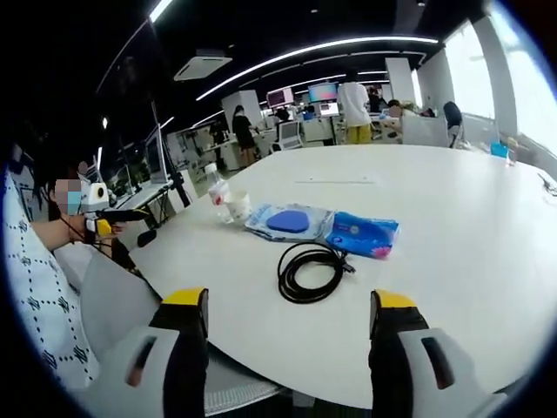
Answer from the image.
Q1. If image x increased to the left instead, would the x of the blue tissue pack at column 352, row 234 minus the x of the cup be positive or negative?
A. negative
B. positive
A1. A

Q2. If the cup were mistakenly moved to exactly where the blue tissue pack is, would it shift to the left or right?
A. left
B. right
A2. B

